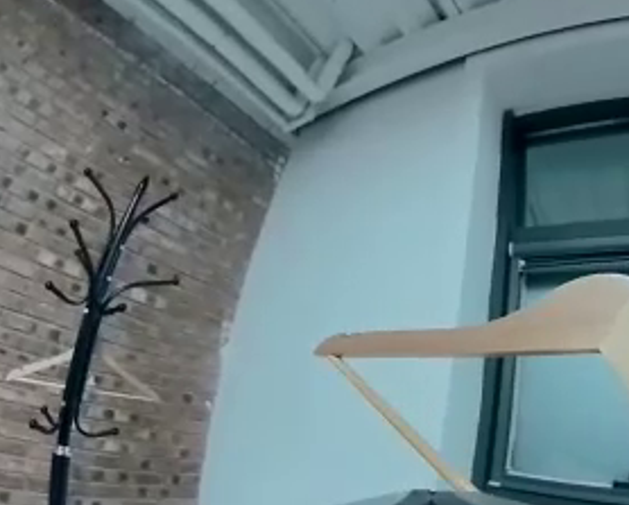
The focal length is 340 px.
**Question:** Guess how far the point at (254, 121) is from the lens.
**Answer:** approximately 184.0 centimetres

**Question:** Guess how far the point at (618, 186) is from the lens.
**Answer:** approximately 94.7 centimetres

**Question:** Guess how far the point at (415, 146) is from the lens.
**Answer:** approximately 126.1 centimetres

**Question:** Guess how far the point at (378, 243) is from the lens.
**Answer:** approximately 114.9 centimetres

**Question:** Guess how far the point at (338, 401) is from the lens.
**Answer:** approximately 96.9 centimetres

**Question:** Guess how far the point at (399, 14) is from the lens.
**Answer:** approximately 144.3 centimetres

